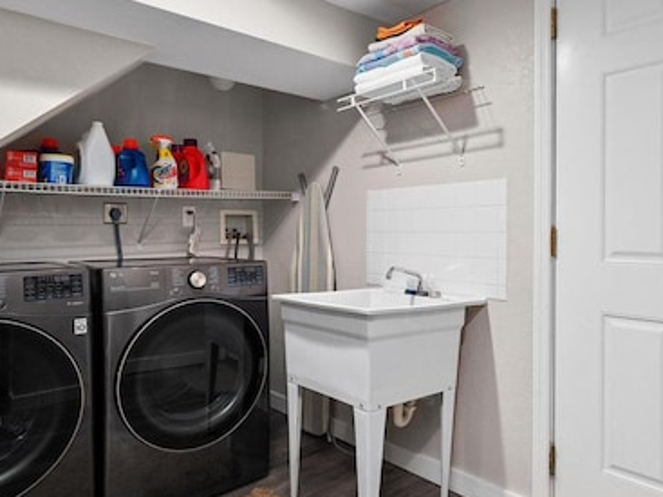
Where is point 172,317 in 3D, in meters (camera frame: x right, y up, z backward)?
(-0.61, -0.27, -2.10)

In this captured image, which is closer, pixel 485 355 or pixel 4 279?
pixel 4 279

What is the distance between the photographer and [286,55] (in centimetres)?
217

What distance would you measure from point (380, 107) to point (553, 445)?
5.39 ft

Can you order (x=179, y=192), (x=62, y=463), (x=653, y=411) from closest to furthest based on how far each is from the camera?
(x=653, y=411)
(x=62, y=463)
(x=179, y=192)

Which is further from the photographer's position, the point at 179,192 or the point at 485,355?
the point at 179,192

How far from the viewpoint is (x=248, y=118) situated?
129 inches

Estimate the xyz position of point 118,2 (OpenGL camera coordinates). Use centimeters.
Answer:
(-69, 80, -174)

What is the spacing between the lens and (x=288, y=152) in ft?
10.3

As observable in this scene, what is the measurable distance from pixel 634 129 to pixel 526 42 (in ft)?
1.78

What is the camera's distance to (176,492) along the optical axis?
6.88 feet

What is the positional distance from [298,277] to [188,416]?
1.04 m

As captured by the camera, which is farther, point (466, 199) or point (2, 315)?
point (466, 199)

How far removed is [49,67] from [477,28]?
1606 millimetres

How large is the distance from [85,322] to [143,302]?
0.20 meters

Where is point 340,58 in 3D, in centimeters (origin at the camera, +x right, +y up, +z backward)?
(5, 84, -225)

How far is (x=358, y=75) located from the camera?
2158 mm

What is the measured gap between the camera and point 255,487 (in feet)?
7.47

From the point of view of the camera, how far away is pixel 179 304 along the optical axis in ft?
6.90

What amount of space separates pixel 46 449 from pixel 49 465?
6 centimetres

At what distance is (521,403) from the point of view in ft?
6.34

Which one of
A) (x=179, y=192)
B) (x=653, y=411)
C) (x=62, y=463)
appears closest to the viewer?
(x=653, y=411)

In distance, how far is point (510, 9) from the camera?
193 centimetres
